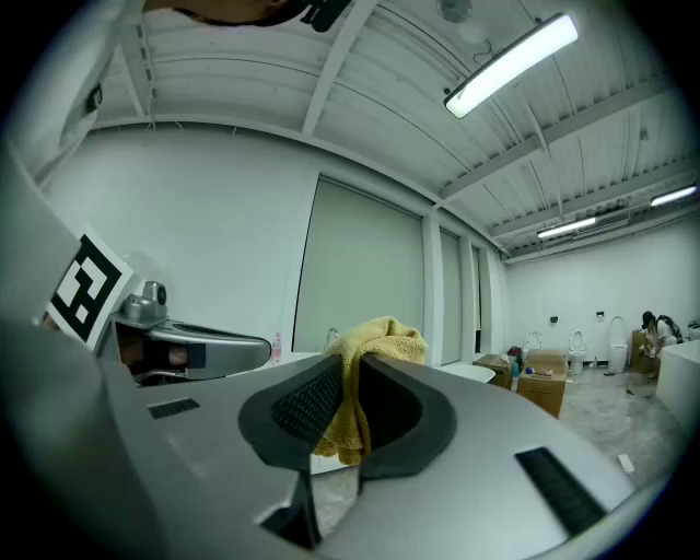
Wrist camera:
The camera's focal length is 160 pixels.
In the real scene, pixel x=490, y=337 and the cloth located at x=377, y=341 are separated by 358 cm, point to point.
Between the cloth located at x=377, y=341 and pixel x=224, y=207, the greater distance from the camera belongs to pixel x=224, y=207.
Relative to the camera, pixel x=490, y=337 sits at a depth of 240 cm.
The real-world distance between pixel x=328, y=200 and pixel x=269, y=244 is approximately 84 cm.
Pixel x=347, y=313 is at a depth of 156 cm.
